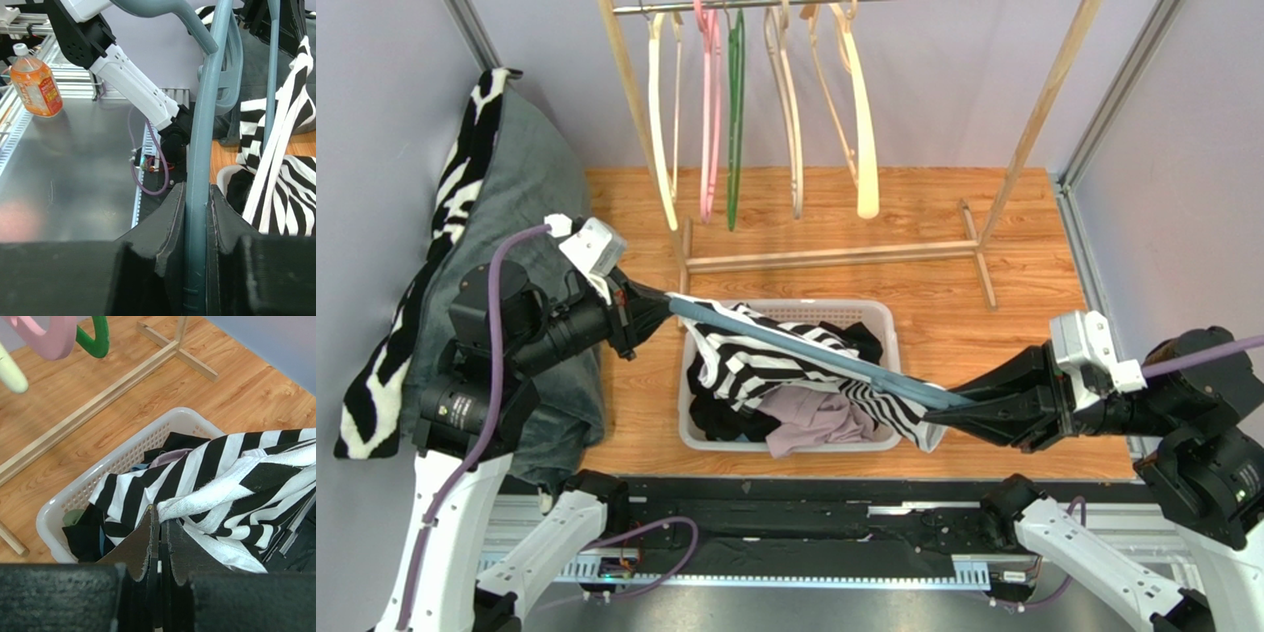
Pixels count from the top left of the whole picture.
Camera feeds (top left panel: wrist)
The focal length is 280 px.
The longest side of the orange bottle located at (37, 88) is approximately 203 mm.
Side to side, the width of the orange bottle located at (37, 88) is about 105 mm.
